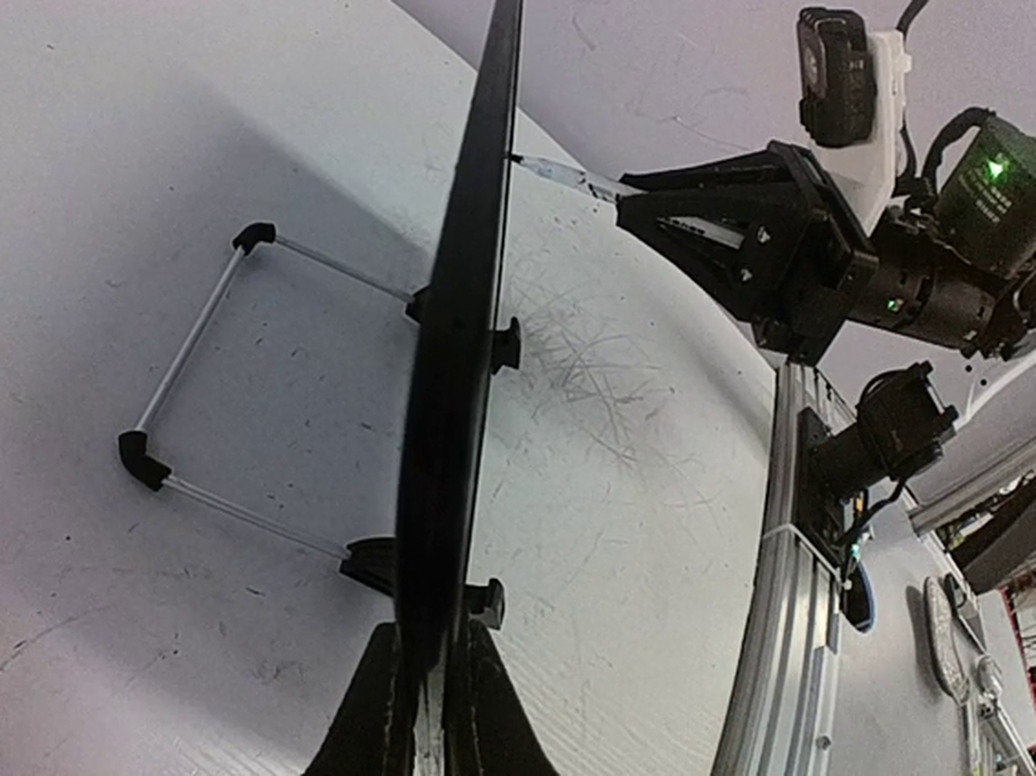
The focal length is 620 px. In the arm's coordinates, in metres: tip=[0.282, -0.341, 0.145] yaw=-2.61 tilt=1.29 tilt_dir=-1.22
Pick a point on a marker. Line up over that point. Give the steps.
Marker: pixel (607, 190)
Spot straight below the gripper: (225, 723)
Offset right in the picture ≈ 0.079 m
Offset up in the picture ≈ 0.192 m
Picture right, in the arm's axes = (cos(yaw), sin(yaw)) = (cos(-2.61), sin(-2.61)) = (-0.862, -0.507)
Picture up, in the arm's axes = (-sin(yaw), cos(yaw)) = (0.507, -0.862)
Move = offset right · picture right + offset up · picture up = 0.079 · (-0.862, -0.507) + 0.192 · (0.507, -0.862) = (0.029, -0.206) m
Target = tip + move = (0.282, -0.341) + (0.029, -0.206) = (0.311, -0.547) m
Distance to move = √(0.029² + (-0.206)²) = 0.208 m
Lined up to begin with (within 0.02 m)? 0.208 ≥ 0.02, so no
